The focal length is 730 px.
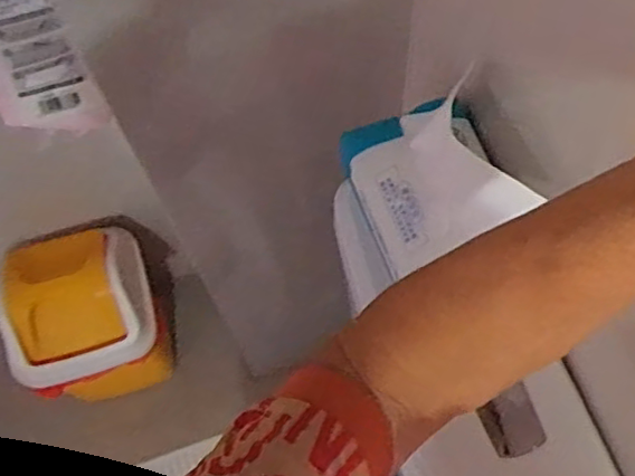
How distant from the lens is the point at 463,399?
0.314 m

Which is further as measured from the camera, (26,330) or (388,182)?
(26,330)

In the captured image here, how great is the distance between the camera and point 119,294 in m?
1.124

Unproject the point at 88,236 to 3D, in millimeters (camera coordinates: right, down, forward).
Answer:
(-365, -3, 1180)

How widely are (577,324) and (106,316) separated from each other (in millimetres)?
955

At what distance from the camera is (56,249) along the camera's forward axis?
3.828ft

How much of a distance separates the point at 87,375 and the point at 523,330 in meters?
0.977

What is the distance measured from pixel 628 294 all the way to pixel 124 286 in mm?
946

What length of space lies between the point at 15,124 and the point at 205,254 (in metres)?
0.725

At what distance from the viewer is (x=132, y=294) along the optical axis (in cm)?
109.6

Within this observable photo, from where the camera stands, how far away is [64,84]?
1.912ft

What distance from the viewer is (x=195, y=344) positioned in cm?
144.1

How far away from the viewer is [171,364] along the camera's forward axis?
1.434 m

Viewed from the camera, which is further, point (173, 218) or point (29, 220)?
point (173, 218)

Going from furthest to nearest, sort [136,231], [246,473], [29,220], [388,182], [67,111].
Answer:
1. [136,231]
2. [29,220]
3. [67,111]
4. [388,182]
5. [246,473]

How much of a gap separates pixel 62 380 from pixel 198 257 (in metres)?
0.317

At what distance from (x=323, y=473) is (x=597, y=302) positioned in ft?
0.407

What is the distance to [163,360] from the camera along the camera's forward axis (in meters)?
1.422

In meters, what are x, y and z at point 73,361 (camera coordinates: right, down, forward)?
(-0.368, 0.186, 1.113)

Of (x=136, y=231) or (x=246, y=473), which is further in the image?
(x=136, y=231)

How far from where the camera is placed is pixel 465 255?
0.298 meters

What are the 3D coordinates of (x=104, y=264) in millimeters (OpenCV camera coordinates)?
(-324, 40, 1123)

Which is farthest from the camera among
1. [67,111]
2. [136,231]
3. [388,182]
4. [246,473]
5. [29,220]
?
[136,231]
